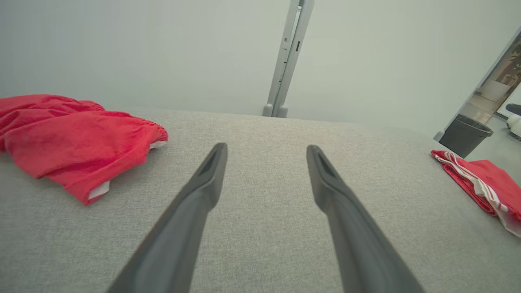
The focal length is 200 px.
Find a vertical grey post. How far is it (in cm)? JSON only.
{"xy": [287, 61], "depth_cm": 77.0}
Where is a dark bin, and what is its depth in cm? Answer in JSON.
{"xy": [464, 136], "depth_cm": 108.1}
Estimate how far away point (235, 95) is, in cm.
80.4
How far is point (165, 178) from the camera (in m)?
0.263
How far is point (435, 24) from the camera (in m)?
0.779
